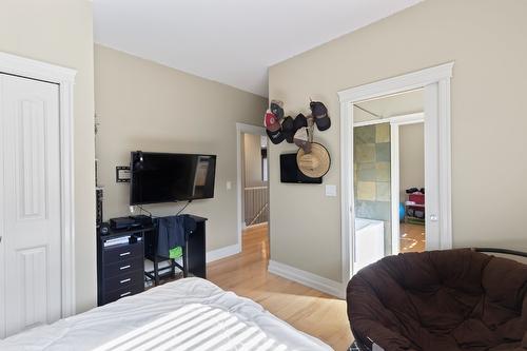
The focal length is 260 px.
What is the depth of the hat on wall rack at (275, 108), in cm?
321.7
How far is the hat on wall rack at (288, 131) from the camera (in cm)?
320.9
